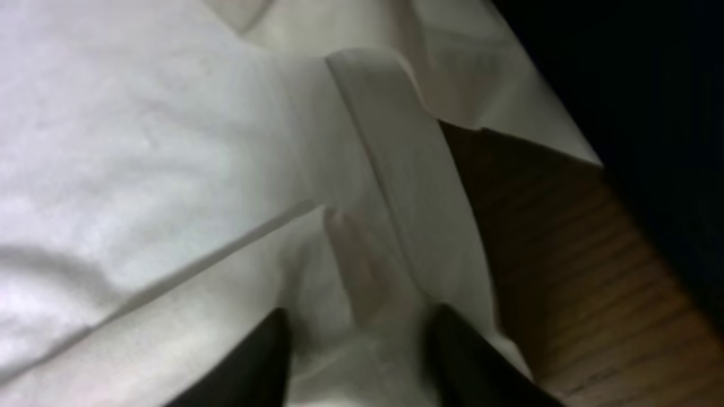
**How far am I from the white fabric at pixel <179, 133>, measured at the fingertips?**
Approx. 8.3cm.

